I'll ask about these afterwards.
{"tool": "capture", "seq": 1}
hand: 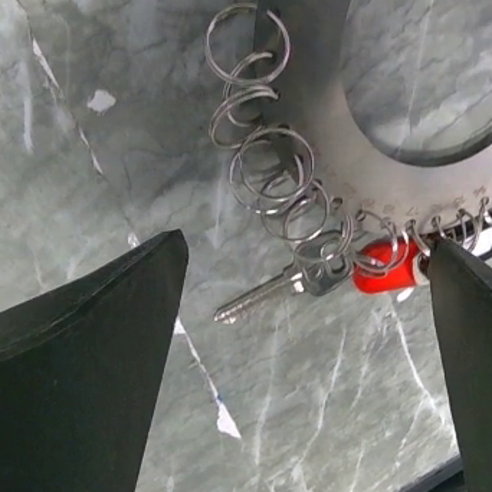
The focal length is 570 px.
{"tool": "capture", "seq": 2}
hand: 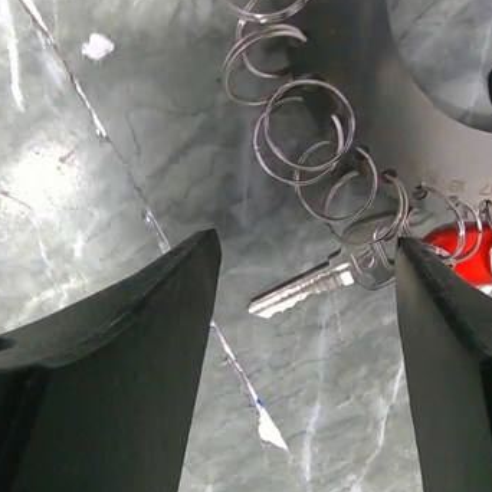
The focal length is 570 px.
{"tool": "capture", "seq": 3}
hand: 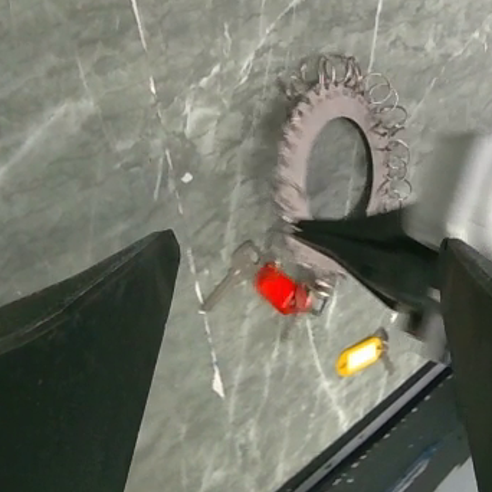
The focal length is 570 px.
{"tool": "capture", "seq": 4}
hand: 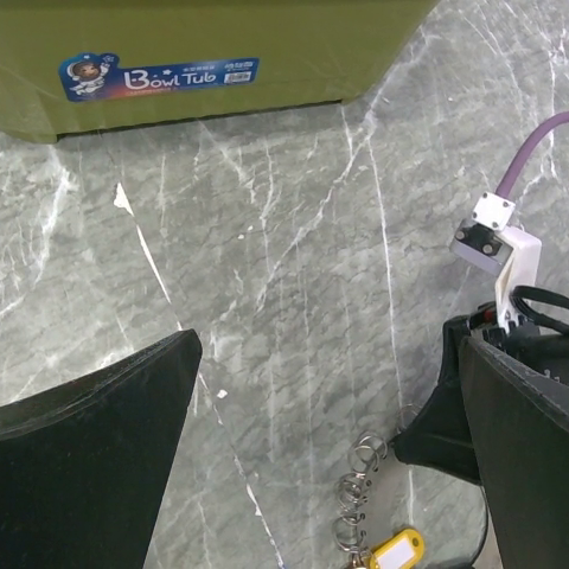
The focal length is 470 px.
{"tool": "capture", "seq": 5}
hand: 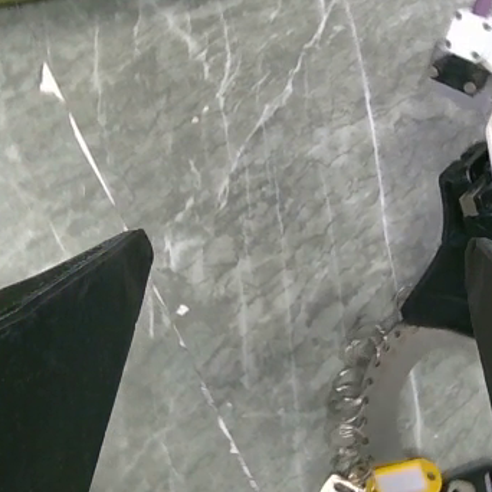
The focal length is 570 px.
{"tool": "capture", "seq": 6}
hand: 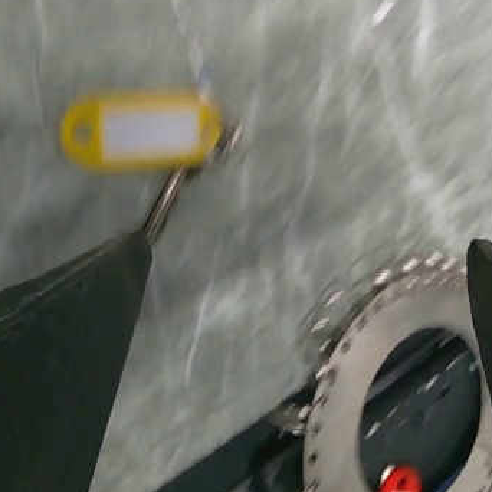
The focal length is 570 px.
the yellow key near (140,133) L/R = left
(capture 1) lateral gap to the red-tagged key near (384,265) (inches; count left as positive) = -1.1
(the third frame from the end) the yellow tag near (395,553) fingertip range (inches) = 9.9
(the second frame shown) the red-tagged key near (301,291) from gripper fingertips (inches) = 1.2
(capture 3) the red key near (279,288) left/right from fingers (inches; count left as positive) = +1.1
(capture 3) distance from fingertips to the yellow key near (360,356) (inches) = 13.2
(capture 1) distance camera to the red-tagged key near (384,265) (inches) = 8.5
